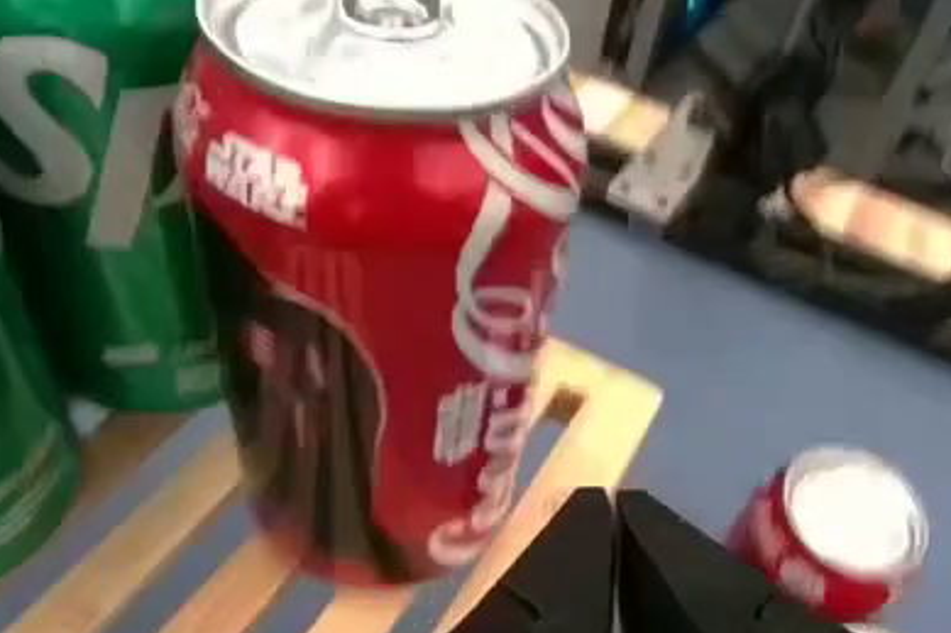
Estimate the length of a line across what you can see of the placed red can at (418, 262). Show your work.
Physical span ≈ 6.2 cm
Opposite edges: (206, 262), (563, 262)
Apparent span = 563 - 206 = 357 px
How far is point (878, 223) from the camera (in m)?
0.631
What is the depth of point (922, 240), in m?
0.622
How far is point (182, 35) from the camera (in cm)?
13.4
